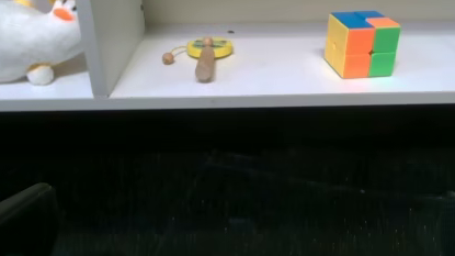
[request] Suppose a detector swapped the horizontal pixel positions of the white duck and the blue-and-orange block seen at (364, 32), with x growing rightward. Would the x-value it gives the blue-and-orange block seen at (364, 32) be too large or too small?
[reply] too small
[request] Which vertical line of a 3x3 composition grid lies closer to the white duck: right or left?
[reply] left
